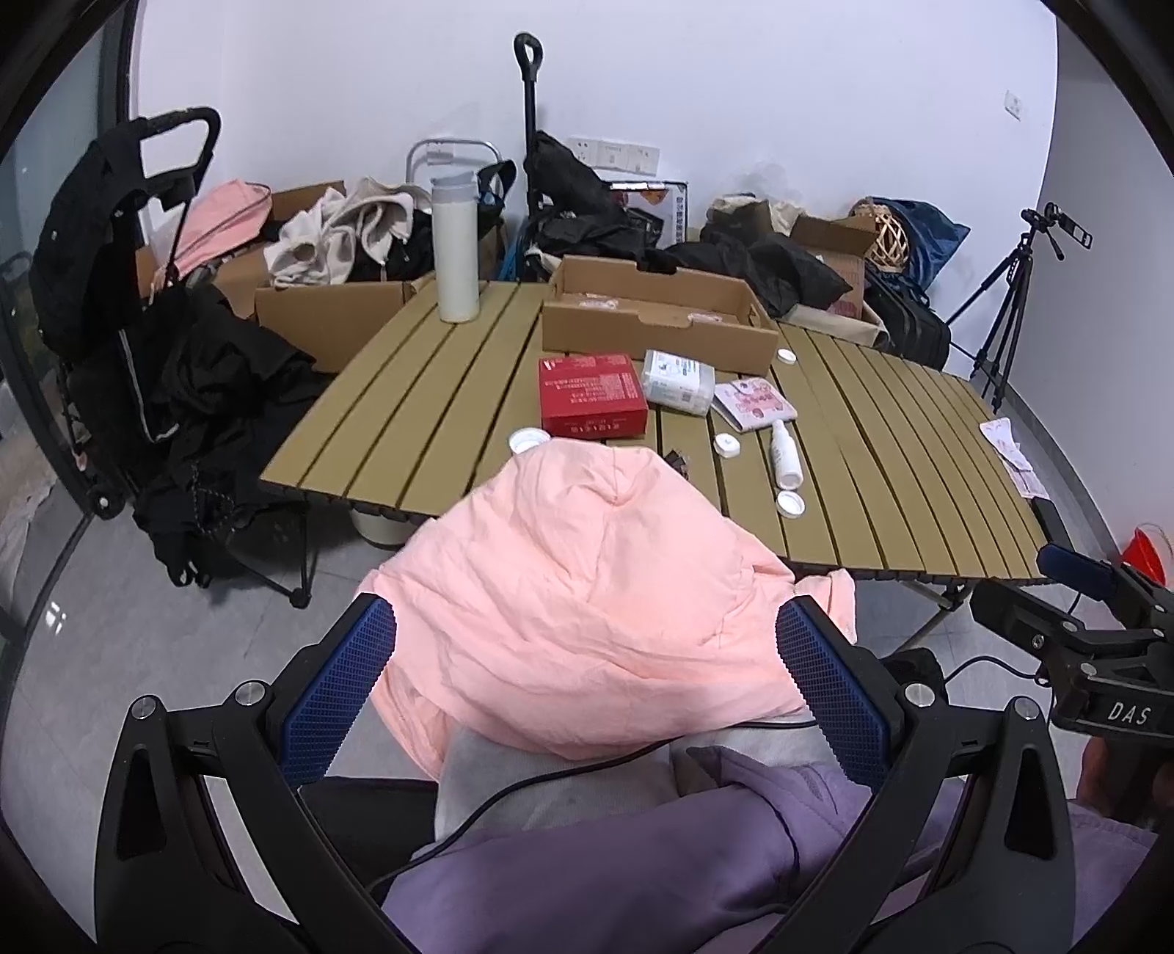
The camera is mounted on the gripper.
Looking from the camera, where would a wedge on the white flask stop it from drifting sideways into the white bottle seen at (784, 456), right or left?

right

To get the pink pouch sliding toward the white flask, which side of it do I hit, right or left, camera view?

right

